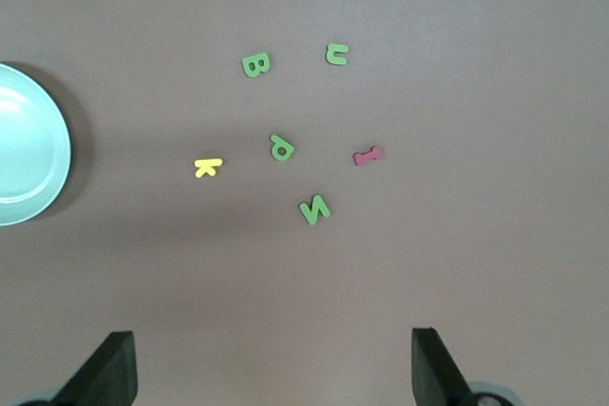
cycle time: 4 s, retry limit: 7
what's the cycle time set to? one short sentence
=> The cycle time is 4 s.
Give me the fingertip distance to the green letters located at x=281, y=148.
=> about 16.6 inches
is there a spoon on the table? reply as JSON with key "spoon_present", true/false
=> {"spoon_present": false}
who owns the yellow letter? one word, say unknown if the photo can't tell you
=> Unknown
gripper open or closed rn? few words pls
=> Open, jaws wide apart
